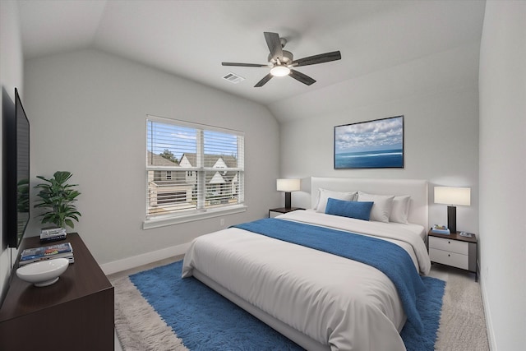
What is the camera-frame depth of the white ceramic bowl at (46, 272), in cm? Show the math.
Opposite edges: (16, 275), (68, 265)
Physical size parallel to the image plane ≈ 31.2 cm
Apparent size = √((68 − 16)² + (275 − 265)²) = 53 px
Focal length ≈ 230 px
Depth = focal length × physical size ÷ apparent size = 230 × 31.2 ÷ 53 = 135.4 cm
